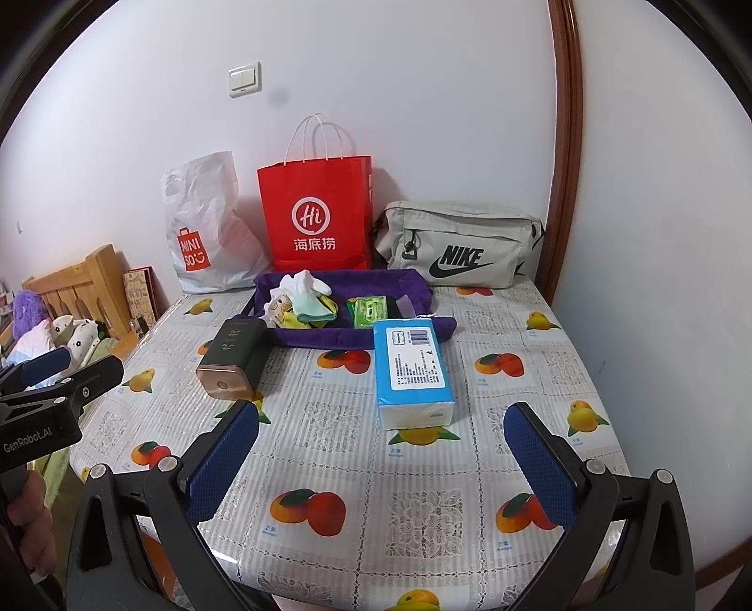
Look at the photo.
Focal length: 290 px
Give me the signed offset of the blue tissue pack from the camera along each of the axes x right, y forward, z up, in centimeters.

[3.6, 32.4, -8.5]

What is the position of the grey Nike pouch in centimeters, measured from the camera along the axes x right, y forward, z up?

[16.0, 58.1, 15.6]

